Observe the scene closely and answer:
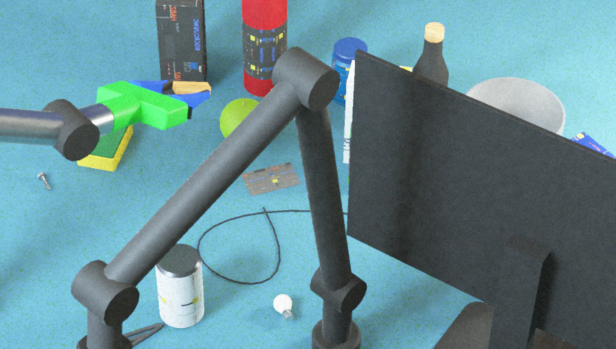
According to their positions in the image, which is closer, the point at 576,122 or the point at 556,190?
the point at 556,190

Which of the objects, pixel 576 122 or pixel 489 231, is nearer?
pixel 489 231

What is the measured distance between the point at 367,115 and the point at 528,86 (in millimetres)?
560

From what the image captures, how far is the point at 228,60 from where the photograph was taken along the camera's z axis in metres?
2.58

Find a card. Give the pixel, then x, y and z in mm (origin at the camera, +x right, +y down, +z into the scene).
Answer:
[270,179], at (-61, 8, 2369)

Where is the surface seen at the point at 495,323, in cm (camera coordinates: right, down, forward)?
(26.0, 20.7, 200.6)

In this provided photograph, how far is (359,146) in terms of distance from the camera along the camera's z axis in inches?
78.13

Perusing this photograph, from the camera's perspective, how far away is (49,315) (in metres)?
2.16

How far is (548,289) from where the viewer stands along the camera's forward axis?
76.44 inches

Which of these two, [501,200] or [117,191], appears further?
[117,191]

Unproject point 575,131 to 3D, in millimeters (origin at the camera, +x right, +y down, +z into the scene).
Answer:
(455, -73, 2461)

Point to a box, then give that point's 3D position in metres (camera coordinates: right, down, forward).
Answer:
(181, 41), at (-0.211, -0.223, 2.425)

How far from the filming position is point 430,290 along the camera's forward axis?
2.21 meters

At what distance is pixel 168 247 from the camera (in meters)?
1.68

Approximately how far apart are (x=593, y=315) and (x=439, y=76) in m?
0.56

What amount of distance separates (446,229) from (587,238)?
22.1 cm

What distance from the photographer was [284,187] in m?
2.35

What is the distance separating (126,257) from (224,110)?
0.76 metres

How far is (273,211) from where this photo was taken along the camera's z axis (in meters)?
2.31
